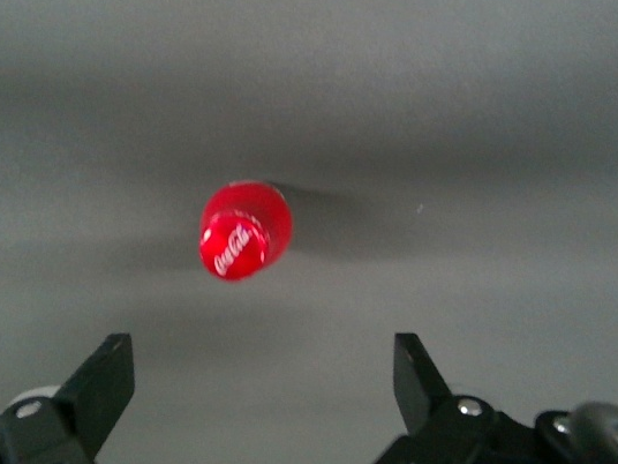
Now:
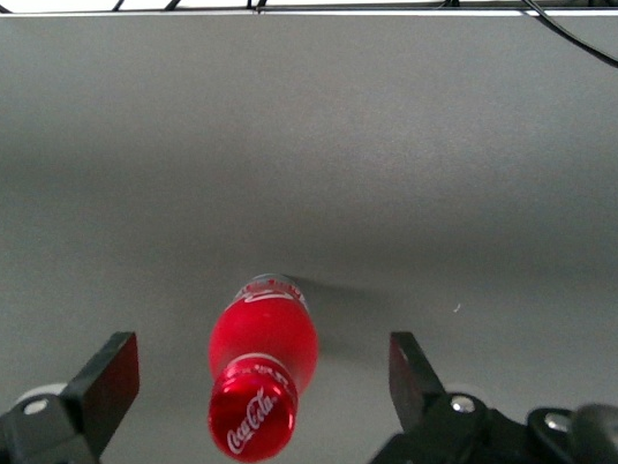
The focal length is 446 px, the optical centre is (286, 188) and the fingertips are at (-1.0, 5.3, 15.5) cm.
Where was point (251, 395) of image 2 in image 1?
[232, 229]
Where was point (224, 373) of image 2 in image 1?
[210, 222]
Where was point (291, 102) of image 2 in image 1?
[270, 23]
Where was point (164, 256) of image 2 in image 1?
[158, 166]
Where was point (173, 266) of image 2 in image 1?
[167, 174]
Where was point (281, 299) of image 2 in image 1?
[261, 186]
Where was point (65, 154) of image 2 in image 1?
[61, 74]
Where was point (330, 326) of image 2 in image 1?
[309, 225]
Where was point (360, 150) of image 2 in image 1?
[334, 68]
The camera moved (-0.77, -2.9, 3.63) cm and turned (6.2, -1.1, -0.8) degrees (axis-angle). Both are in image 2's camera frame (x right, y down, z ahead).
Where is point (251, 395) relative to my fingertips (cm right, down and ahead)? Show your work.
Same point in image 1: (232, 229)
Lens distortion: small
With the camera's turn undone = (232, 229) rotated by (-6.2, 1.1, 0.8) degrees = (239, 277)
Parallax in y = 277 − 395 = -118 px
Pixels from centre = 277 − 188 = 89 px
Depth = (focal length × move down − pixels from centre × move ahead) / parallax = (446 × (-2.9) − 89 × 3.63) / (-118) = (-1293.4 − 323.07) / (-118) = -1616.47 / (-118) = 13.7 cm
Right of the camera = (x − centre x) × depth / focal length = (251 − 286) × 13.7 / 446 = -1.1 cm
Down from the camera = (y − centre y) × depth / focal length = (395 − 188) × 13.7 / 446 = 6.4 cm
Offset = (right, down, depth) − fingertips = (-1.1, 6.4, 13.7) − (-1.0, 5.3, 15.5) = (-0.1, 1.1, -1.8) cm
If I closed now, would that point be between the fingertips? yes
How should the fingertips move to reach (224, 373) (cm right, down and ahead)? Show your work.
Same point in image 1: (210, 222)
Lens distortion: small
With the camera's turn undone = (210, 222) rotated by (-6.2, 1.1, 0.8) degrees = (217, 270)
Parallax in y = 270 − 373 = -103 px
Pixels from centre = 270 − 188 = 82 px
Depth = (focal length × move down − pixels from centre × move ahead) / parallax = (446 × (-2.9) − 82 × 3.63) / (-103) = (-1293.4 − 297.66) / (-103) = -1591.06 / (-103) = 15.4 cm
Right of the camera = (x − centre x) × depth / focal length = (224 − 286) × 15.4 / 446 = -2.1 cm
Down from the camera = (y − centre y) × depth / focal length = (373 − 188) × 15.4 / 446 = 6.4 cm
Offset = (right, down, depth) − fingertips = (-2.1, 6.4, 15.4) − (-1.0, 5.3, 15.5) = (-1.1, 1.1, -0.1) cm
If I closed now, would that point be between the fingertips? maybe
